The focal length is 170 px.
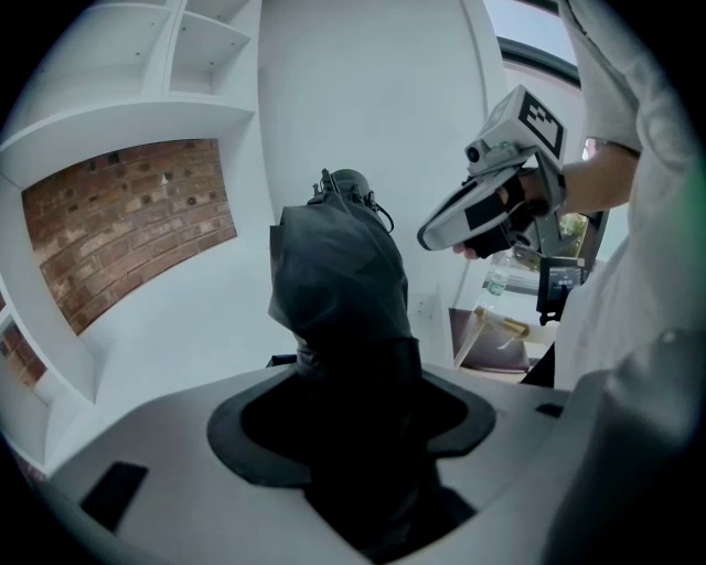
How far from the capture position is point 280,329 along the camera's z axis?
28.4 centimetres

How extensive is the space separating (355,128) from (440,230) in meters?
0.74

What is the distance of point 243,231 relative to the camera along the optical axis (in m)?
0.63

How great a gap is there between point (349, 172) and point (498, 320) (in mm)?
475

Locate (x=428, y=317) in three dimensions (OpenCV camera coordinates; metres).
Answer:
(0.220, 0.101, 0.451)

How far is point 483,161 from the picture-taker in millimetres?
131

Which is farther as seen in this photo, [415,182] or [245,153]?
[415,182]

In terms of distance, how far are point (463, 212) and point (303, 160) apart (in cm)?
85.5

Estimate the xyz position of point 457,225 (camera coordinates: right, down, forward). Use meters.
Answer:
(0.094, -0.051, 0.131)

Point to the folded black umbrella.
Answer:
[337,286]

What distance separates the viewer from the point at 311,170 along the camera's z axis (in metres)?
0.71

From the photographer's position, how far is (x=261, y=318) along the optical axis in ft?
1.02

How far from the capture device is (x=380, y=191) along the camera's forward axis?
0.67 meters

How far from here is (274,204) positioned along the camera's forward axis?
879 millimetres

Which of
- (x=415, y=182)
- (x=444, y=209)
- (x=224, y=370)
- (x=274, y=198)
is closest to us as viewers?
(x=444, y=209)

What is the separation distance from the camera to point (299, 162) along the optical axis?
27.89 inches

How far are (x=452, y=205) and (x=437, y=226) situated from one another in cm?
2.6

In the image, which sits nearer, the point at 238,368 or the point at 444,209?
the point at 444,209
